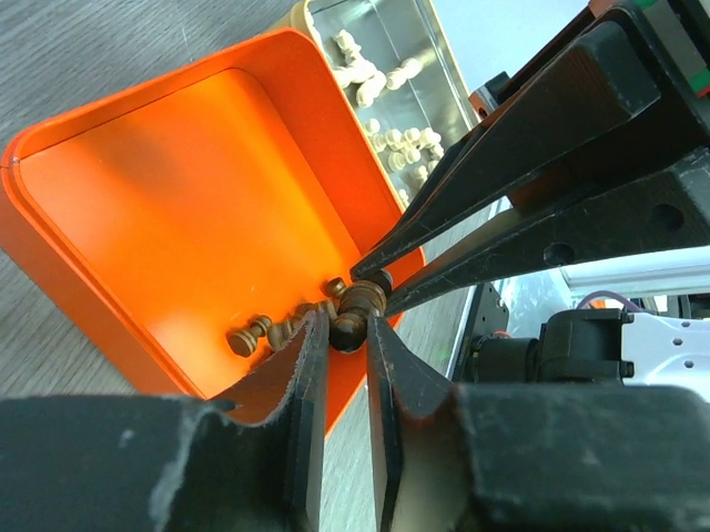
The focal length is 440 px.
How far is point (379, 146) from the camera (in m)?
0.367
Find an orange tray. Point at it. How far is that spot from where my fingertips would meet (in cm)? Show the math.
Where the fingertips would meet: at (346, 321), depth: about 14.9 cm
Orange tray: at (191, 204), depth: about 24.5 cm
Ahead = object depth - fingertip depth = 24.5 - 14.9 = 9.6 cm
Right of the fingertips: about -8.9 cm
Down from the fingertips: about -5.4 cm
Straight-line distance = sqrt(ahead^2 + right^2 + down^2) = sqrt(9.6^2 + (-8.9)^2 + (-5.4)^2) = 14.2 cm
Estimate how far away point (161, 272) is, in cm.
22.7
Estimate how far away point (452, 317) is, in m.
0.446
